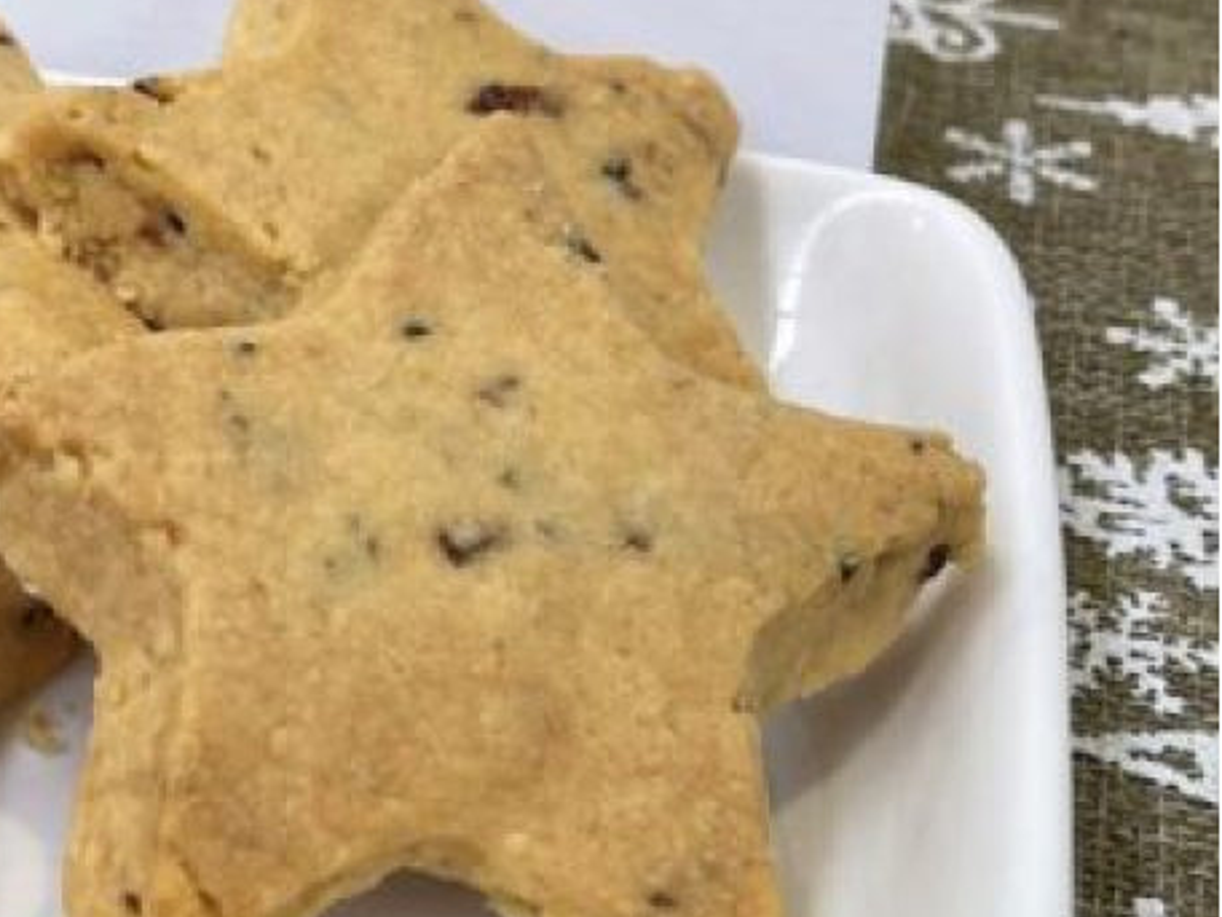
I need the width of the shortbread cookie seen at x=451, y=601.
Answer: 69 millimeters
